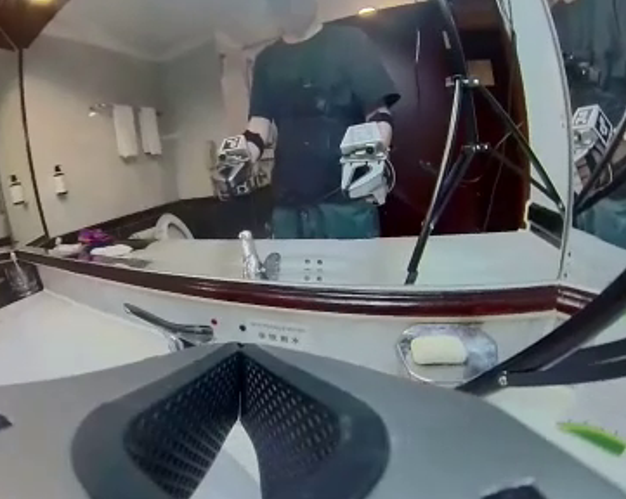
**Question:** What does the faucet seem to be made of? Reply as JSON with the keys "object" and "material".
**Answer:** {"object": "faucet", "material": "metal"}

**Question:** How much more depth does point [33, 255] have than point [281, 295], in metres? Return JSON.
**Answer:** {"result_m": 0.185}

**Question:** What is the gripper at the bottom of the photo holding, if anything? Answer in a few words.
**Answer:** Nothing that can be seen

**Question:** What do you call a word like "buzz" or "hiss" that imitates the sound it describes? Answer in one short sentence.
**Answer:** It is called an onomatopoeia.

**Question:** Do you think point [14, 217] or the soap dish at [446, 354] is closer to the camera? Return JSON.
**Answer:** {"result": "soap dish at [446, 354]"}

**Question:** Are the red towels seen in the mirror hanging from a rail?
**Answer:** The towels do hang from a rail, but they are white, not red.

**Question:** Now determine: point [342, 321] or point [4, 130], which is farther from the camera? Return JSON.
**Answer:** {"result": "point [4, 130]"}

